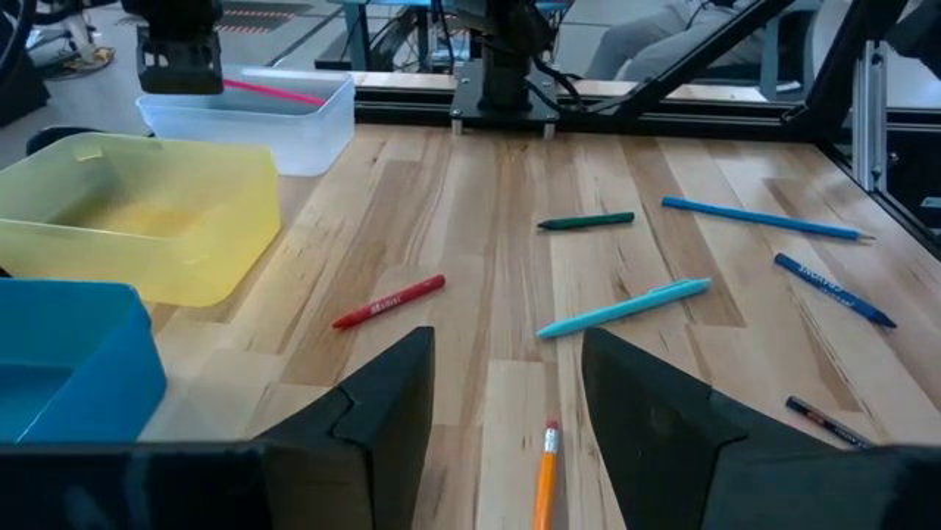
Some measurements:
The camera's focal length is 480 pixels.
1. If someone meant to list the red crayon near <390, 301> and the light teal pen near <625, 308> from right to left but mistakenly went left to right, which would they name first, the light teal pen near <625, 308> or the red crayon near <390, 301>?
The red crayon
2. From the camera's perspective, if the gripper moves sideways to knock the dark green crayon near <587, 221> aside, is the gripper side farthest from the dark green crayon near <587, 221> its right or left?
Left
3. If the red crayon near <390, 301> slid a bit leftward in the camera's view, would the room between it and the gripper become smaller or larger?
Larger
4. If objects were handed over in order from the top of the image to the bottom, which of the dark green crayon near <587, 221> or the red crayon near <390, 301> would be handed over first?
The dark green crayon
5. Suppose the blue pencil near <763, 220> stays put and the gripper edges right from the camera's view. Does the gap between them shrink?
Yes
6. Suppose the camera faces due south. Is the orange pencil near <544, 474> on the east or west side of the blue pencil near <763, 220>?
East
